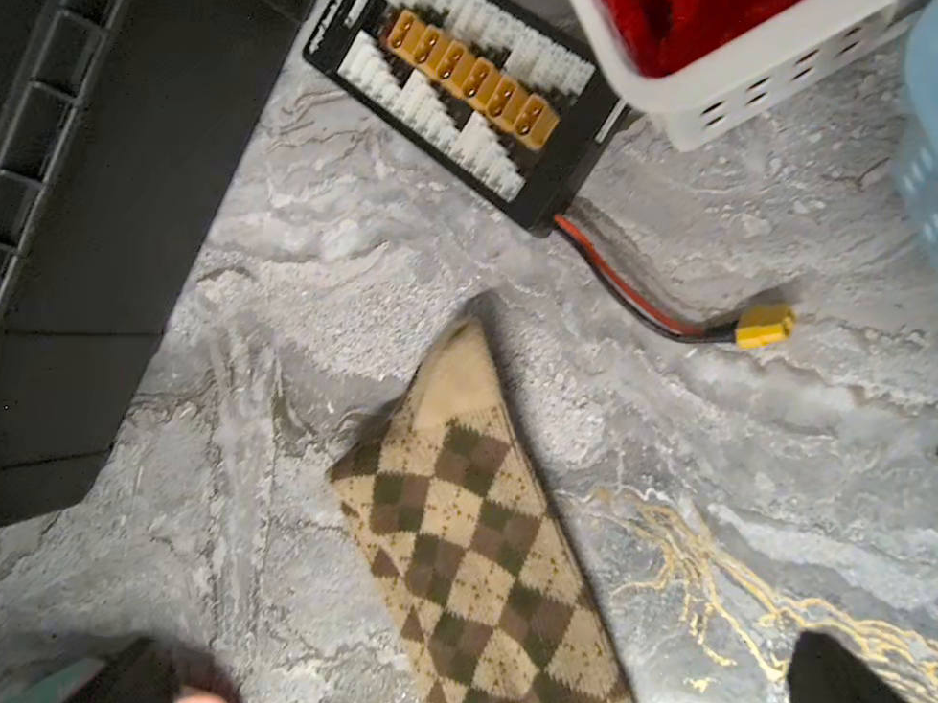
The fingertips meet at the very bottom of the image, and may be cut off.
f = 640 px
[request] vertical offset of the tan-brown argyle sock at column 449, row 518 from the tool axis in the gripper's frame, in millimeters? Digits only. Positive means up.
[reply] -102
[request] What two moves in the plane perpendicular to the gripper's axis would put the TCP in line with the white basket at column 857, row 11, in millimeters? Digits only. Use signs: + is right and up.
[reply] [85, 79]
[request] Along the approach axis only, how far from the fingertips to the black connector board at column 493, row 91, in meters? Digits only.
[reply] 0.202
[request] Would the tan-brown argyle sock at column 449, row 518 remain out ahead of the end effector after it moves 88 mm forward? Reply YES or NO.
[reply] YES
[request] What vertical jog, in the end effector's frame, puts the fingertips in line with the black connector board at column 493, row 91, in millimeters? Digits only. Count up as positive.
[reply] 46
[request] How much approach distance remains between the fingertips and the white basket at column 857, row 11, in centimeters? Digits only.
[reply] 10.3
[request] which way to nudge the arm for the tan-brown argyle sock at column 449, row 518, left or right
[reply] left
